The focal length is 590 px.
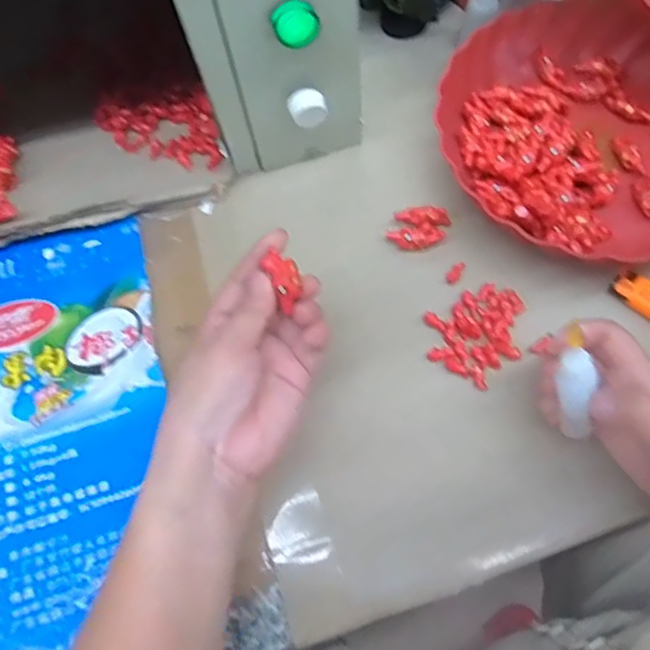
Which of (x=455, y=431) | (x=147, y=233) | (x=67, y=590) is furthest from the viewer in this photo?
(x=147, y=233)

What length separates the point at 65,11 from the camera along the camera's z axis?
0.523 meters

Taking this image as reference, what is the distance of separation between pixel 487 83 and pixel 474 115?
3.7 cm

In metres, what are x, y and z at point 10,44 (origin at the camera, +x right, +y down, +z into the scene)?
(-0.273, -0.246, 0.521)

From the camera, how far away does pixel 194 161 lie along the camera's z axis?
0.461 m

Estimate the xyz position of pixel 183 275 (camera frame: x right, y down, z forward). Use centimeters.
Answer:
(-10.3, -3.7, 44.6)

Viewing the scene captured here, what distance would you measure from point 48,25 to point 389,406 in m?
0.447

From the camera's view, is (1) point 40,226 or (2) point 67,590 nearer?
(2) point 67,590

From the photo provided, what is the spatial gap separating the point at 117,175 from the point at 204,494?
272mm

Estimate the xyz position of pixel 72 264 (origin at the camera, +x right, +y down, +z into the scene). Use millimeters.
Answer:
(-187, -46, 456)

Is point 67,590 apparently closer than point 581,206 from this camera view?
Yes

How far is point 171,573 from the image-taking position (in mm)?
294

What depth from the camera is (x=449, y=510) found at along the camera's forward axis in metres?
0.399

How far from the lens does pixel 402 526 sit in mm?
396

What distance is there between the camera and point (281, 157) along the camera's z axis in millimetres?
476

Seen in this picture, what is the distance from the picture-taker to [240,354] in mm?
318

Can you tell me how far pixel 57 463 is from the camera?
400mm

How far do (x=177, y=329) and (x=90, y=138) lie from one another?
0.576 ft

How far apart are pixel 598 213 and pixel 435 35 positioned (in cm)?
23.4

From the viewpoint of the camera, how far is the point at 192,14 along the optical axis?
335 mm

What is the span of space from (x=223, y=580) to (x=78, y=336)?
0.699ft

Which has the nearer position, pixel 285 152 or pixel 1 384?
pixel 1 384

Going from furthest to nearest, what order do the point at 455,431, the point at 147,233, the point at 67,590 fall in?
the point at 147,233 > the point at 455,431 > the point at 67,590
